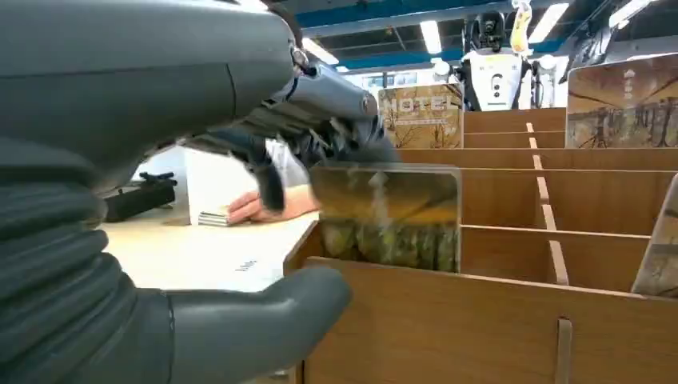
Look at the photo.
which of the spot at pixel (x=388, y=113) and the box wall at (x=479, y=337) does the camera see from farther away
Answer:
the spot at pixel (x=388, y=113)
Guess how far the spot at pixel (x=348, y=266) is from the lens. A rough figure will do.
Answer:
13 cm
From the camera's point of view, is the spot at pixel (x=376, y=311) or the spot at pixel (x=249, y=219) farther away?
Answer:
the spot at pixel (x=249, y=219)
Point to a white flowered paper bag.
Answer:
no white flowered paper bag in this image
